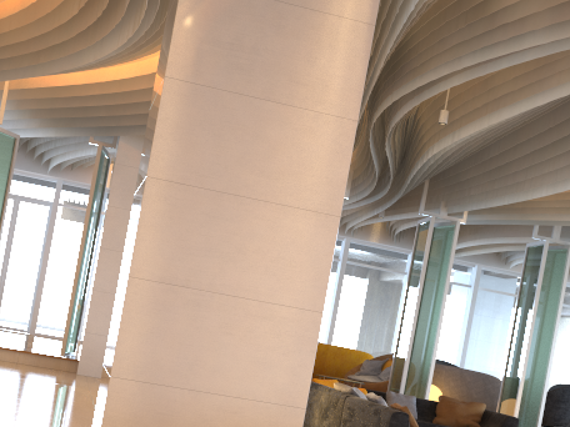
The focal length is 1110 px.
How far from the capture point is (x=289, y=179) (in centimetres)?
709

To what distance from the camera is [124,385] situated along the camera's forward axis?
22.3ft

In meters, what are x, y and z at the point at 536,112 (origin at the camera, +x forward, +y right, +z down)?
(12.09, 2.73, -1.08)

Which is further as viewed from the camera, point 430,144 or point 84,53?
point 430,144

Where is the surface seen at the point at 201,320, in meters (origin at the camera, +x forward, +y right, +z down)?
(6.91, -0.52, 0.67)

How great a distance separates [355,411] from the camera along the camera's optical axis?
35.5 feet

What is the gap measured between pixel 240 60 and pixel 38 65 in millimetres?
6553

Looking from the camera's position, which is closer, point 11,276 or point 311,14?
point 311,14

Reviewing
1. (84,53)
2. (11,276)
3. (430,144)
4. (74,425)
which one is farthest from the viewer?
(11,276)

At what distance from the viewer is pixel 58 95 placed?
52.6 ft

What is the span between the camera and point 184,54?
276 inches

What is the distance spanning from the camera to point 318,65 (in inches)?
283

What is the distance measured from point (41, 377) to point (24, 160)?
9755 millimetres

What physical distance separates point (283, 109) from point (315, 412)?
6064 mm

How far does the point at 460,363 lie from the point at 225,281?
1882 cm

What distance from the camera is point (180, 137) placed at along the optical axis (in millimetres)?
6976

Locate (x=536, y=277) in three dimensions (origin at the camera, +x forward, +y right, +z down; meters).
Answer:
(18.10, 4.14, 1.05)

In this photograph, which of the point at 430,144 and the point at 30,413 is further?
the point at 430,144

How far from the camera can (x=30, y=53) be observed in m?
13.0

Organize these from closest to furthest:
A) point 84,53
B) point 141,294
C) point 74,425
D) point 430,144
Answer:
point 141,294, point 74,425, point 84,53, point 430,144

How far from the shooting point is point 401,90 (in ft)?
35.0

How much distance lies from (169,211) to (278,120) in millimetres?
900

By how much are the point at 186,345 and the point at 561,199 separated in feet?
34.0
